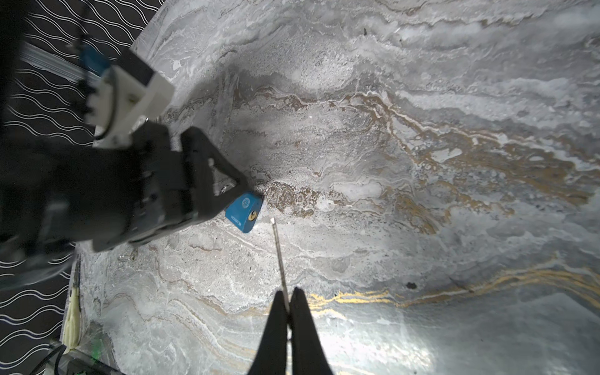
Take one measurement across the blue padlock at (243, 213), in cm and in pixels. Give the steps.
Real span ≈ 3.7 cm
Edge pixels: (234, 224), (259, 196)
Apparent span = √((259 - 234)² + (224 - 196)²) = 38 px
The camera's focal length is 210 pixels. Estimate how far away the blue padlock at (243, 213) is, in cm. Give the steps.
Distance from the camera = focal length × real span / apparent span = 210 × 3.7 / 38 = 20.4 cm
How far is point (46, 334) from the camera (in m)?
0.53
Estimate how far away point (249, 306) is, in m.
0.21
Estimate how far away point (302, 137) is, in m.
0.21
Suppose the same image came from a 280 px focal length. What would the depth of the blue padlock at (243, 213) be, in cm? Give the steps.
Distance from the camera = focal length × real span / apparent span = 280 × 3.7 / 38 = 27.3 cm
